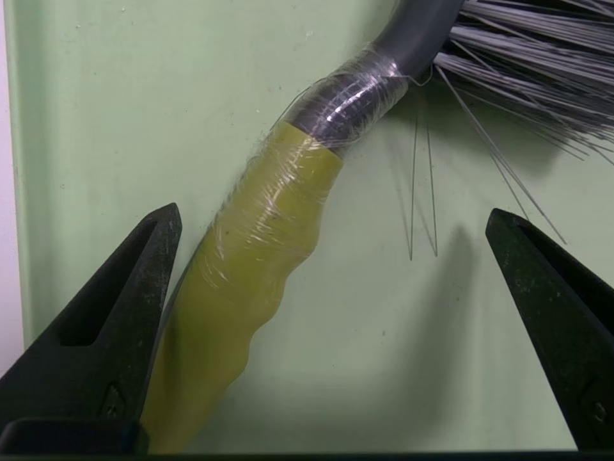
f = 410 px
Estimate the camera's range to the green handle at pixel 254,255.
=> 0.111 meters
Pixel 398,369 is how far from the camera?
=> 0.143 meters
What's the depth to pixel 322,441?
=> 0.146 meters
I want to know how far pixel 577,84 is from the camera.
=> 0.107 meters
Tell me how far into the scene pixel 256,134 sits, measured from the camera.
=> 0.139 meters
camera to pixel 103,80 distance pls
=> 0.138 meters
